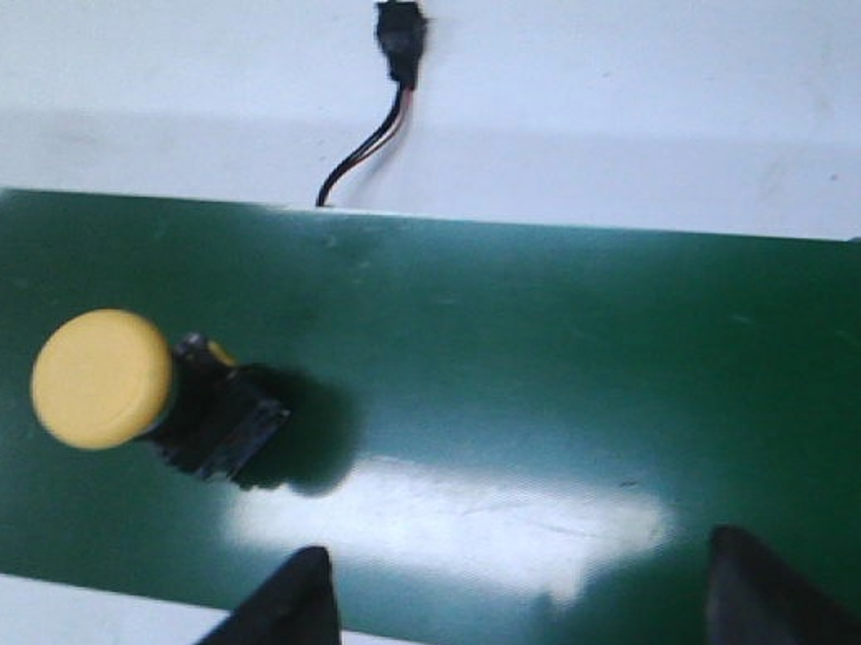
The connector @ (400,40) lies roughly 12.5 inches from the fingertips.
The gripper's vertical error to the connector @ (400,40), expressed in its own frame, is 3.3 inches up.
